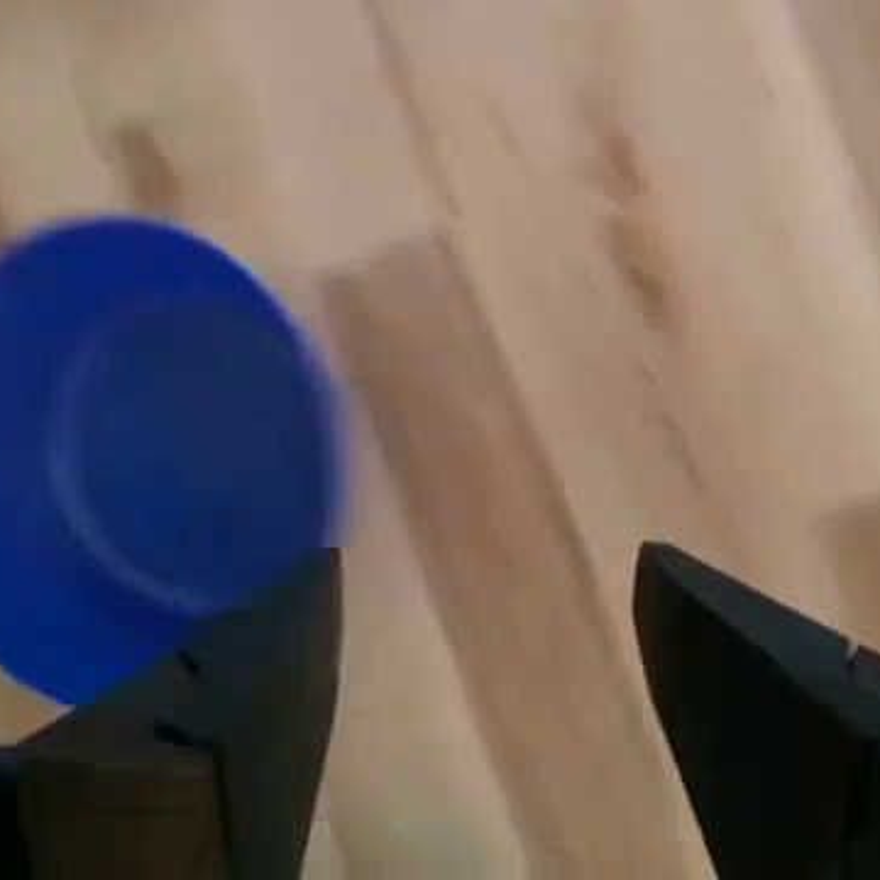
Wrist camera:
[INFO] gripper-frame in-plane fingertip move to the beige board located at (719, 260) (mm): 60 to the right, 31 up
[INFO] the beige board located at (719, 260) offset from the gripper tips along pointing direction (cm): 10
